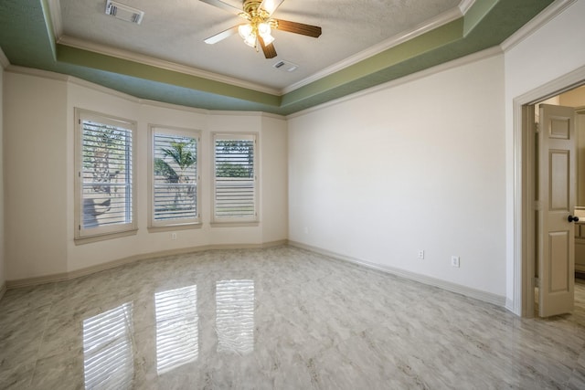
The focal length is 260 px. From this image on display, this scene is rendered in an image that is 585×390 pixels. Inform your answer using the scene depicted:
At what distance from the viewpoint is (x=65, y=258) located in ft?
11.9

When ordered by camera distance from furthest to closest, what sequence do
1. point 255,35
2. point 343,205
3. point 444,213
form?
1. point 343,205
2. point 444,213
3. point 255,35

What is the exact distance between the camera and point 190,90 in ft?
13.6

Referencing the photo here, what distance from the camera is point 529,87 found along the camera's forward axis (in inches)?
96.8

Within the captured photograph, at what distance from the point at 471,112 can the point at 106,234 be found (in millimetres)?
5374

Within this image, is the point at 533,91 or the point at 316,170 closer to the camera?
the point at 533,91

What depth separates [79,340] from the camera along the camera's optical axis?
88.0 inches

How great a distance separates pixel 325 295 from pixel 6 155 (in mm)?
4364

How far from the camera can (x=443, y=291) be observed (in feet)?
10.5

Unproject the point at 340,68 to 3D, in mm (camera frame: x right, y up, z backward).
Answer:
(734, 1942, -3961)

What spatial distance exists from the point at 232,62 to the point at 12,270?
159 inches

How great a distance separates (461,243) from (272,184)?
11.8ft

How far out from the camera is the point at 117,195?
4254 mm

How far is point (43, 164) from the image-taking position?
347 centimetres

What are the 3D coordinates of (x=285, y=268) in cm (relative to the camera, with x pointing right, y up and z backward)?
(-11, -119, -420)

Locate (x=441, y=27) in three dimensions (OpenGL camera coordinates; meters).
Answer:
(1.64, 1.85, -2.87)

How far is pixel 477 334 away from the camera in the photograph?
7.45 ft

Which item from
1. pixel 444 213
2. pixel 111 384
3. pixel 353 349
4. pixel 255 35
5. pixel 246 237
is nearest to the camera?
pixel 111 384

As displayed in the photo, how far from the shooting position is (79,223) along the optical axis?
3771 mm

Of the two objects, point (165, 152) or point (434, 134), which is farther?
point (165, 152)

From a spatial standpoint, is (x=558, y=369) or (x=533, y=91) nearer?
(x=558, y=369)

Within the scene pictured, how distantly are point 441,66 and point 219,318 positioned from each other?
393 centimetres

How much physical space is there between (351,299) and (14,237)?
4329 millimetres
